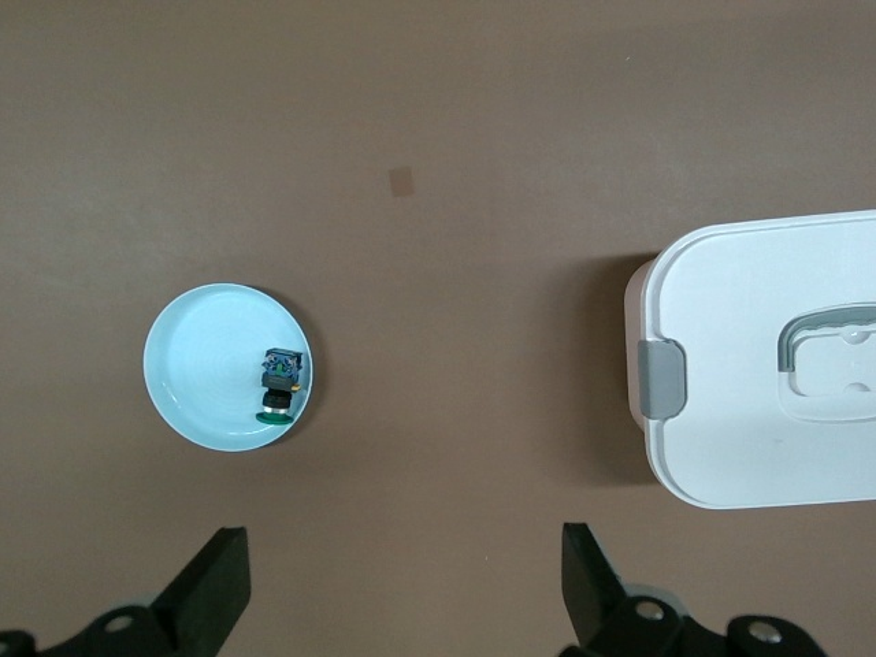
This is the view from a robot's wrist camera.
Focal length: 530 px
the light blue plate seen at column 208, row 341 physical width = 18.5 cm
